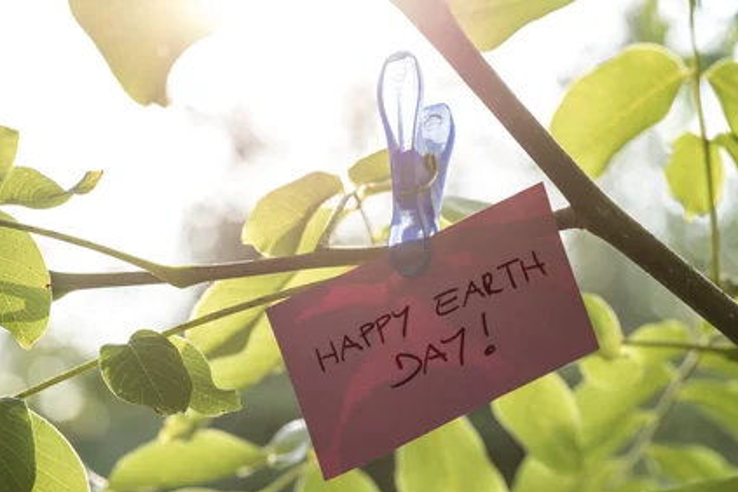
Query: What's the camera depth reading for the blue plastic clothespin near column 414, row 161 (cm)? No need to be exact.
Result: 48 cm
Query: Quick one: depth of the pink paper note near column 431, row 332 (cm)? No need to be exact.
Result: 48 cm
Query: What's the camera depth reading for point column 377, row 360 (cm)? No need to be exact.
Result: 48 cm
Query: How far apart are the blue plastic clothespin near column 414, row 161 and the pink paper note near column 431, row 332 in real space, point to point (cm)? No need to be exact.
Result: 5 cm
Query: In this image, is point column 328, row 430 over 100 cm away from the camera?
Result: No
